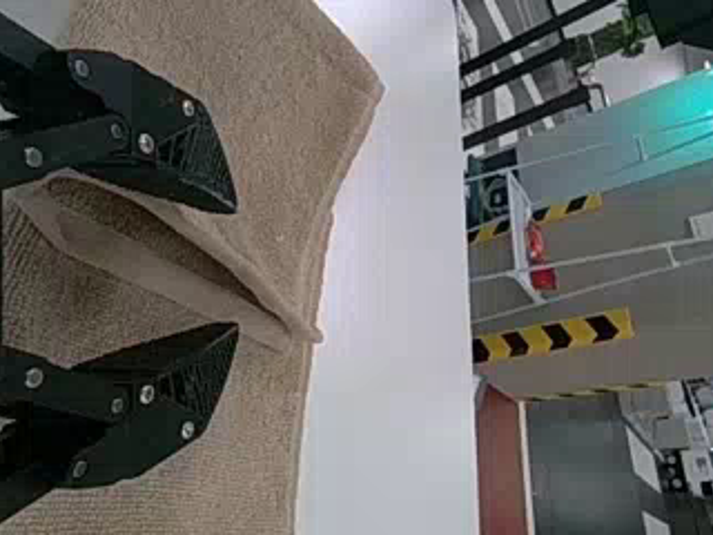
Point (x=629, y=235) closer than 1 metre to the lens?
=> no
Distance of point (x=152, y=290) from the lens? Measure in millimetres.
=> 234 millimetres.
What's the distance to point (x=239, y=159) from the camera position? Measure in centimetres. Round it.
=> That's 29 centimetres.
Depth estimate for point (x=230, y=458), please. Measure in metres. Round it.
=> Estimated at 0.24 metres.
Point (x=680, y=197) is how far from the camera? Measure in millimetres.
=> 1936 millimetres or so.
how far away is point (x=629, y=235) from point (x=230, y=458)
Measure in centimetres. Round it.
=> Close to 218 centimetres.
